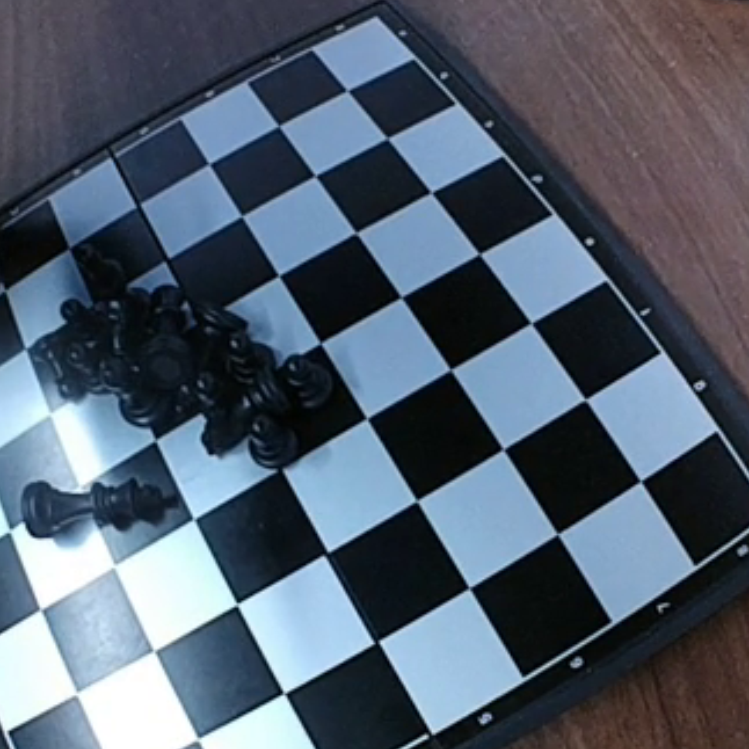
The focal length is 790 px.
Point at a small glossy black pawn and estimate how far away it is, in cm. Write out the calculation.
Pixel: (311, 379)
Opposite edges: (286, 360), (325, 399)
Apparent size = √((325 - 286)² + (399 - 360)²) = 55 px
Actual size ≈ 1.8 cm
Depth = focal length × actual size / apparent size = 790 × 1.8 / 55 = 25.9 cm
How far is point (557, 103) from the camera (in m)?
0.298
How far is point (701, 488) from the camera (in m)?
0.230
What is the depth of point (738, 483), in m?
0.229
